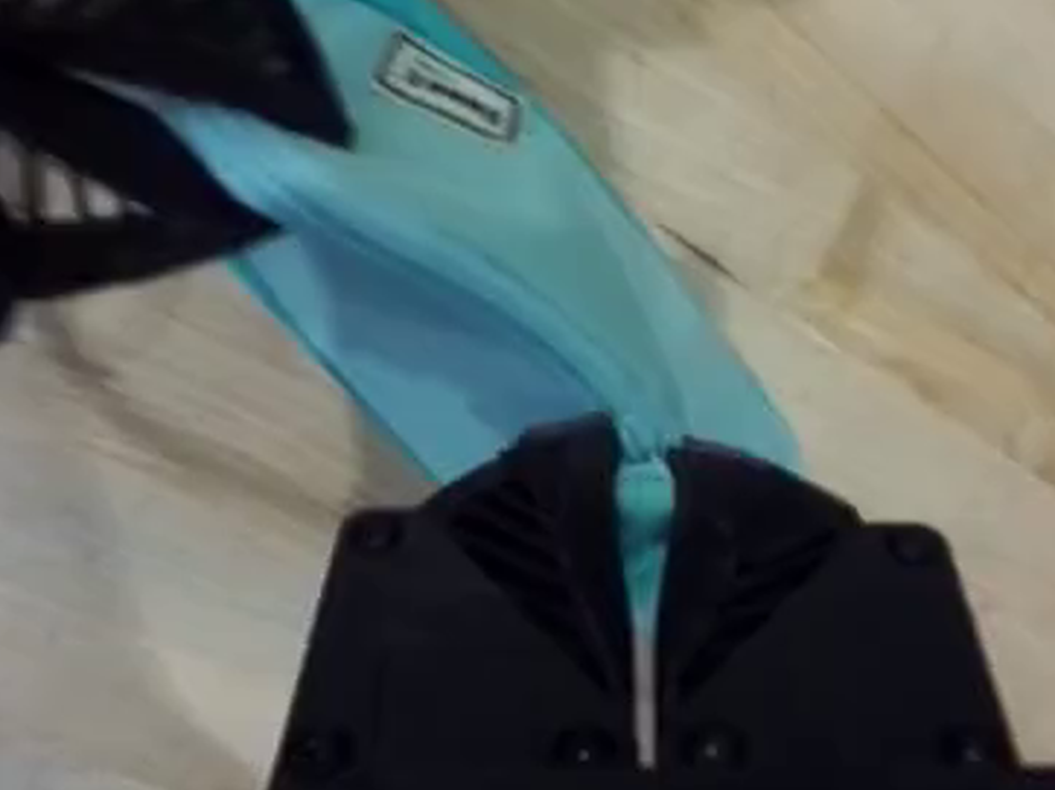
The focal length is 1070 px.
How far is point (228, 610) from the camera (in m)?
0.313
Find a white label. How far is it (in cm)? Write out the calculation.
Pixel: (426, 80)
Edge pixels: (384, 56), (517, 123)
Size in pixels = √((517 - 384)² + (123 - 56)²) = 149 px
Actual size ≈ 3.1 cm
Distance from the camera = focal length · actual size / size in pixels = 1070 · 3.1 / 149 = 22.3 cm
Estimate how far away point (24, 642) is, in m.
0.301
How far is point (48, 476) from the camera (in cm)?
28.8
